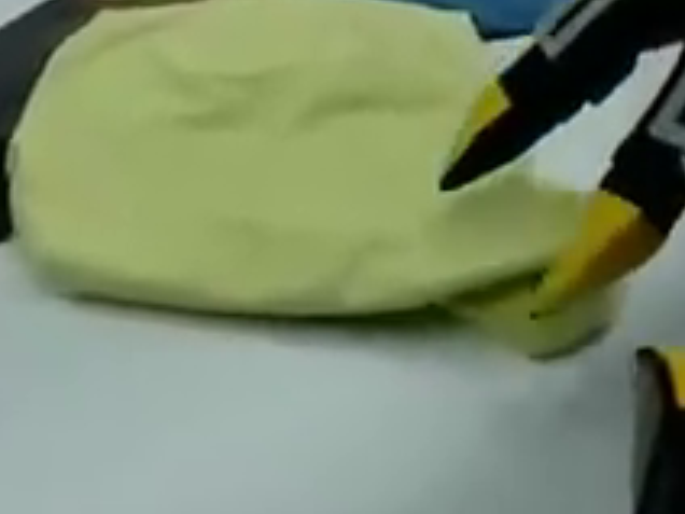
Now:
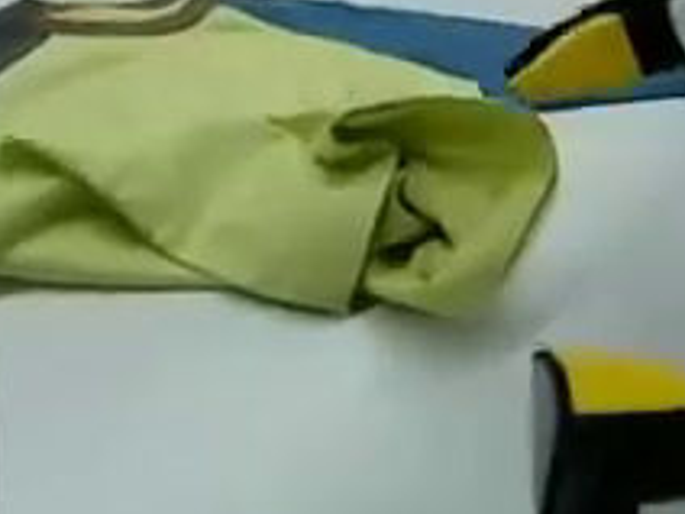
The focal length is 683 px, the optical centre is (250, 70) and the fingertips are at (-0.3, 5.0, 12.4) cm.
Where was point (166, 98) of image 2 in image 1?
[203, 55]
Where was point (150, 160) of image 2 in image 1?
[196, 111]
